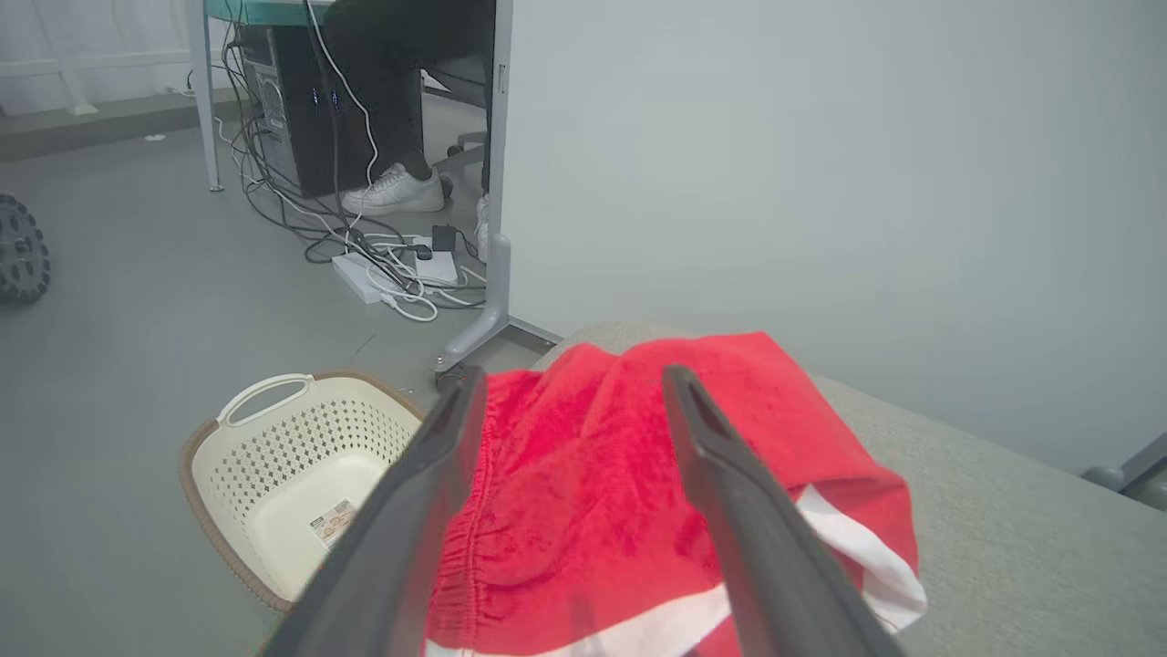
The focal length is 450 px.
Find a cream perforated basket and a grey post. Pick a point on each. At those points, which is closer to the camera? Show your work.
Cream perforated basket: at (197, 456), depth ≈ 48.4 cm
Grey post: at (498, 227), depth ≈ 80.8 cm
Comparison: 48.4 < 80.8
Answer: cream perforated basket
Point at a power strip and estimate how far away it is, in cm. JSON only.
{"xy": [434, 268], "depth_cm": 112.9}
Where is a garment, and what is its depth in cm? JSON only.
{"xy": [583, 512], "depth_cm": 16.7}
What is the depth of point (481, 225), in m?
1.240
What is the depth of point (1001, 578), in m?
0.240
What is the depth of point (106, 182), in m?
1.303
